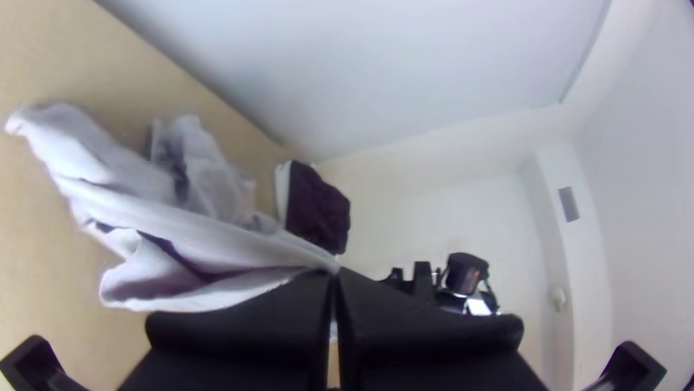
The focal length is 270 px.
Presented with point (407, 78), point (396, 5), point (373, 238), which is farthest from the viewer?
point (373, 238)

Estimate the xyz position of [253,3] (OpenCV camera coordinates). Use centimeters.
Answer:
(-19.6, -41.9, 46.0)

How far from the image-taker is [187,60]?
1.823 ft

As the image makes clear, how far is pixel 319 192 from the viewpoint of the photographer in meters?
0.704

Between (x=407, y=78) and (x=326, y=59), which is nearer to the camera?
(x=326, y=59)

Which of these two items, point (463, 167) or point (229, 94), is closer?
point (229, 94)

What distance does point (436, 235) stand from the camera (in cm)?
192.1

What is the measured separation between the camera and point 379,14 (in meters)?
0.557

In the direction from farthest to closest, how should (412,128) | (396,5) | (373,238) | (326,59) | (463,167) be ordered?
(373,238)
(463,167)
(412,128)
(326,59)
(396,5)

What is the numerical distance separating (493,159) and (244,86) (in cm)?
155.2

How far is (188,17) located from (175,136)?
14.10 inches

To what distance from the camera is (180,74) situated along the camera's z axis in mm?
373

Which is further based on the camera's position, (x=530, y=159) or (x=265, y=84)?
(x=530, y=159)

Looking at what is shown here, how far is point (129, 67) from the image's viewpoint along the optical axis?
26.2cm

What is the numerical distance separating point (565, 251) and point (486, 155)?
85.8 cm

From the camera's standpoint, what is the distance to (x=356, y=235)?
2058mm

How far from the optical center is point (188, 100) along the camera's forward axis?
392 millimetres

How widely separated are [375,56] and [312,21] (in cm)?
22.1

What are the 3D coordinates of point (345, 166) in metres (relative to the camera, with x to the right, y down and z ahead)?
(-0.005, -0.134, 1.280)

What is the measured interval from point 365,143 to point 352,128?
15.5 cm

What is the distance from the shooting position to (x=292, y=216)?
60.4 centimetres

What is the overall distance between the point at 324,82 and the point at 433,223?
147.7 centimetres

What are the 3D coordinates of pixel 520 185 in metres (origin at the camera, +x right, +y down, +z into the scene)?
(1.383, -0.084, 1.867)
